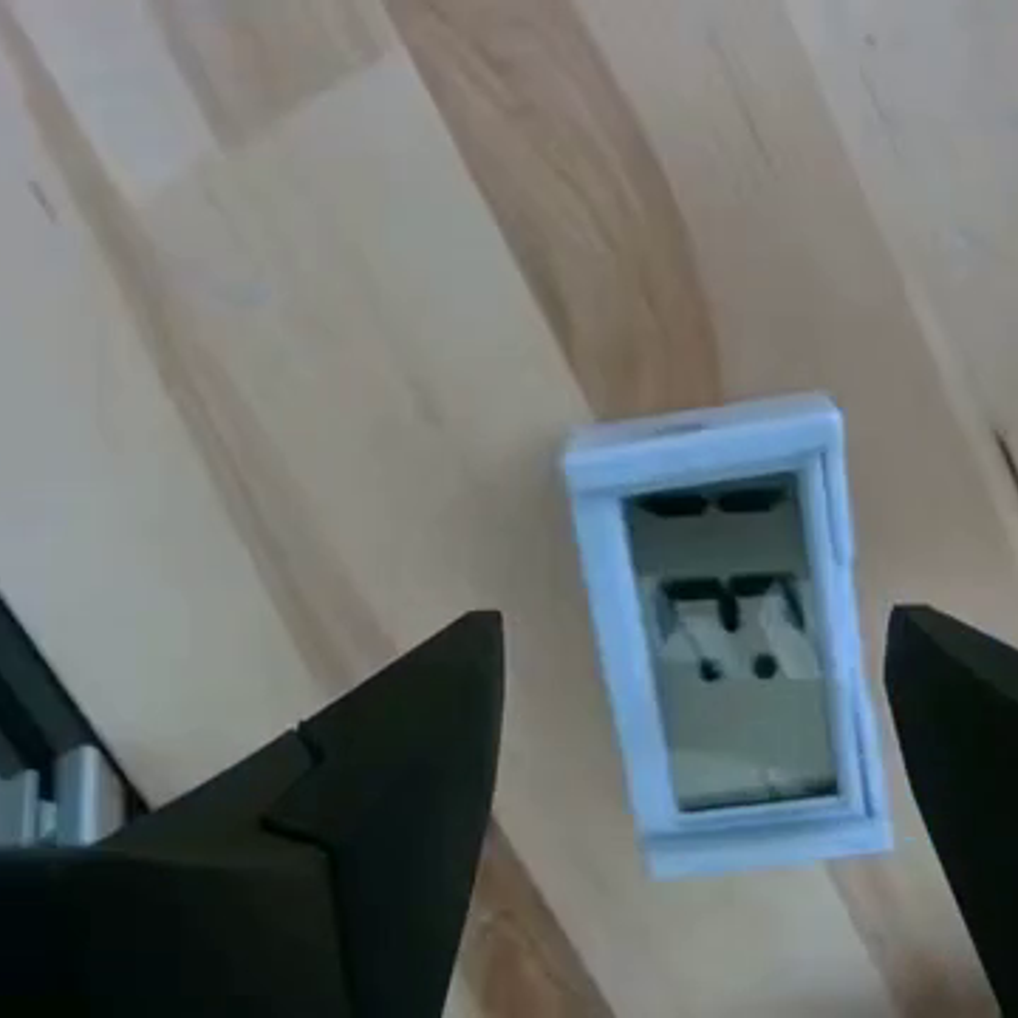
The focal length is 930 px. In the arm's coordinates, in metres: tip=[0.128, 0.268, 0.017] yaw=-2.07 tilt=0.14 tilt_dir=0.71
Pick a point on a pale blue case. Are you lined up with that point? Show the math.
Pale blue case: pixel (725, 637)
Spot straight below the gripper: (723, 622)
Offset right in the picture: about 0.000 m
Offset up in the picture: about -0.002 m
Picture right, in the arm's axes = (cos(yaw), sin(yaw)) = (cos(-2.07), sin(-2.07)) = (-0.479, -0.878)
Picture up, in the arm's axes = (-sin(yaw), cos(yaw)) = (0.878, -0.479)
Move = offset right * picture right + offset up * picture up = 0.000 * (-0.479, -0.878) + (-0.002) * (0.878, -0.479) = (-0.002, 0.001) m
New position = tip + move = (0.128, 0.268) + (-0.002, 0.001) = (0.126, 0.269) m
Distance to move = sqrt((-0.002)^2 + 0.001^2) = 0.002 m
Lined up (within 0.02 m)? 0.002 < 0.02, so yes
